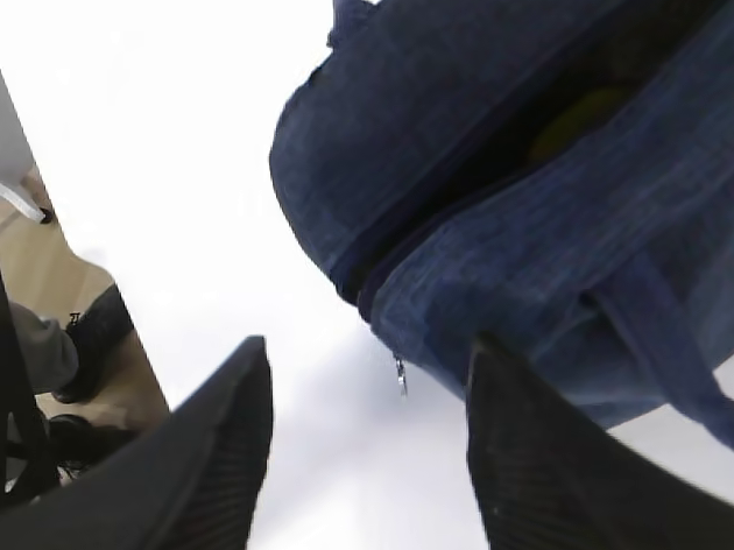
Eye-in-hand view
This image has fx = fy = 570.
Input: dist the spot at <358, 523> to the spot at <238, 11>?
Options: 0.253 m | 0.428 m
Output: 0.428 m
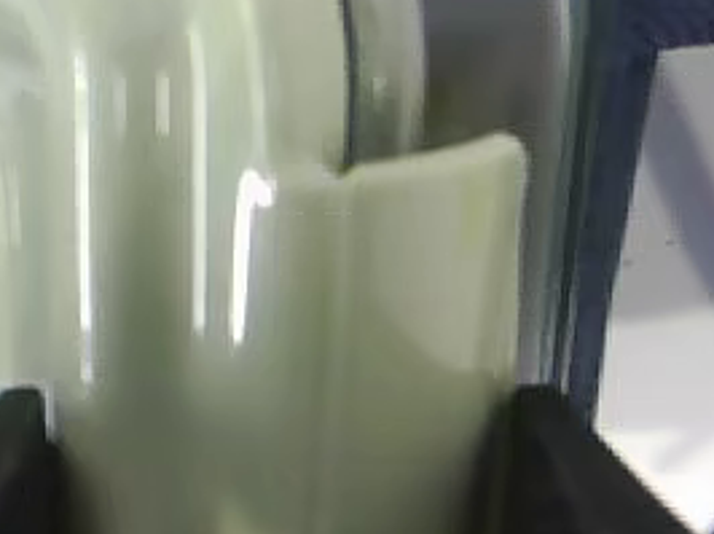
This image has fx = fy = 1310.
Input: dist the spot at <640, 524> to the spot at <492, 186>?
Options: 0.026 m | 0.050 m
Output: 0.026 m
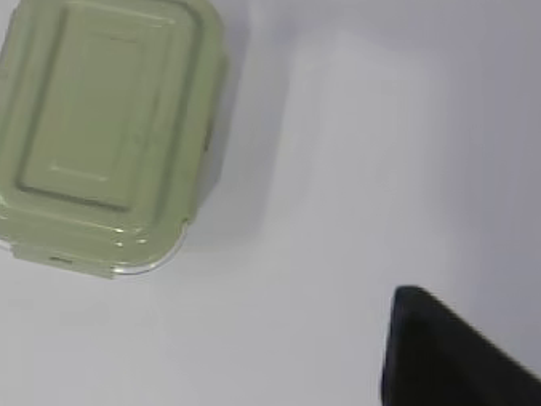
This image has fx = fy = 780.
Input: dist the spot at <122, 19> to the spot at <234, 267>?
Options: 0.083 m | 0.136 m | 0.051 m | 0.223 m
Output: 0.136 m
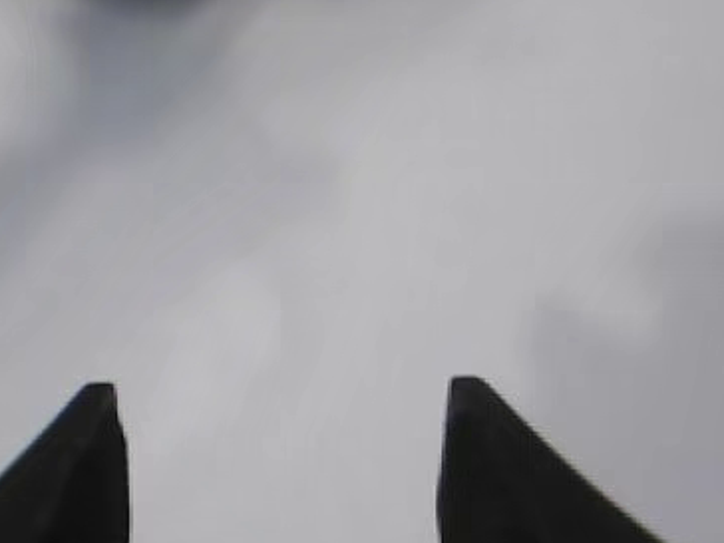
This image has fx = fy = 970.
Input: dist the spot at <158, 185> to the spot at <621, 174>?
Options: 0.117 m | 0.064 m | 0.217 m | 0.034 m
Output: 0.217 m
